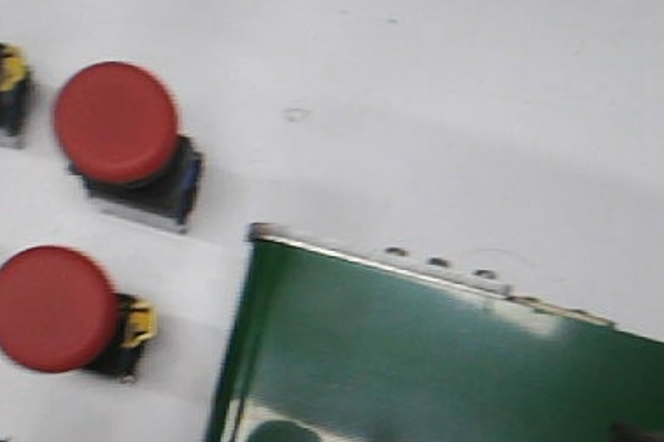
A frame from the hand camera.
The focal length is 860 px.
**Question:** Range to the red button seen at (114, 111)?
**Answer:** Around 0.259 m.

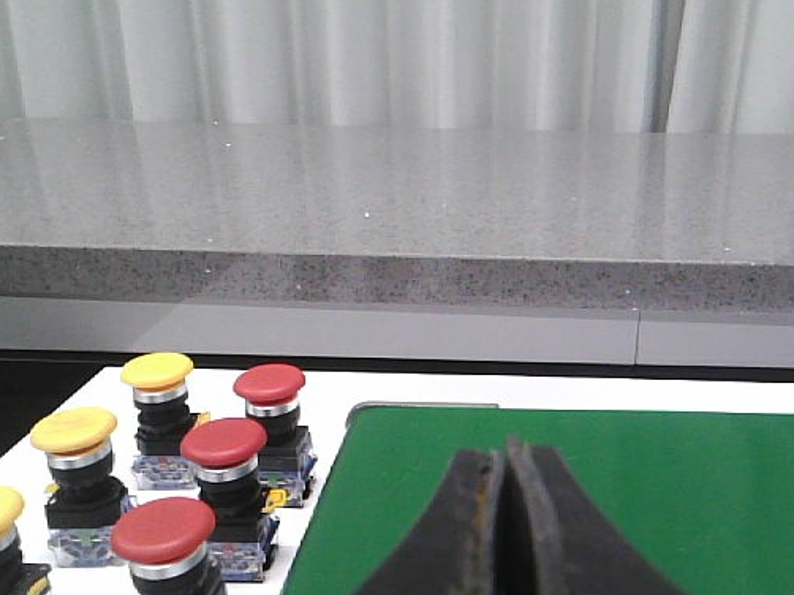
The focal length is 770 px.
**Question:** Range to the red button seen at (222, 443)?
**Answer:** Around 0.364 m.

